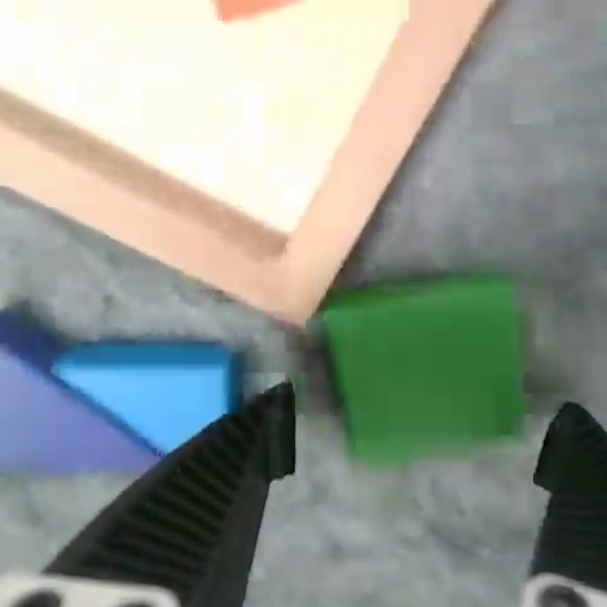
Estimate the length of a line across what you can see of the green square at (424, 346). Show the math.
Actual size ≈ 3.4 cm
Edge pixels: (413, 278), (443, 453)
Size in pixels = sqrt((443 - 413)^2 + (453 - 278)^2) = 178 px
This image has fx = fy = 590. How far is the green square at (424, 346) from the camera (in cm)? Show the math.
Depth = focal length * actual size / size in pixels = 590 * 3.4 / 178 = 11.3 cm
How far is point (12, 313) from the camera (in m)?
0.116
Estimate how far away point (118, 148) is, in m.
0.100
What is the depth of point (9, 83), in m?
0.097
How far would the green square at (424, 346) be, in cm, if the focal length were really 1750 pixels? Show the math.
Depth = focal length * actual size / size in pixels = 1750 * 3.4 / 178 = 33.4 cm
